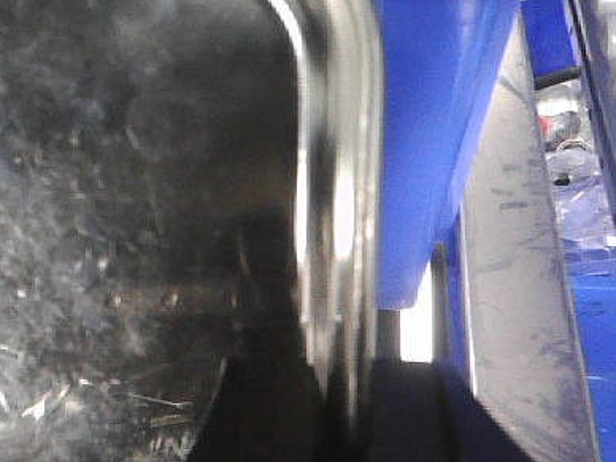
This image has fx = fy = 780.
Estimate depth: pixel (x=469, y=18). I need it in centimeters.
18.7 centimeters

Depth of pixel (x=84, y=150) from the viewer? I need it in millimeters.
128 millimeters

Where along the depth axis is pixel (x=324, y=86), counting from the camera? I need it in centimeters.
11.9 centimeters

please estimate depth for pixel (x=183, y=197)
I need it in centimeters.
13.2 centimeters

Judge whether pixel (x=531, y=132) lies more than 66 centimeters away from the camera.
no

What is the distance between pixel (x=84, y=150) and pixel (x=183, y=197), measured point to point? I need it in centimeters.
1.7 centimeters

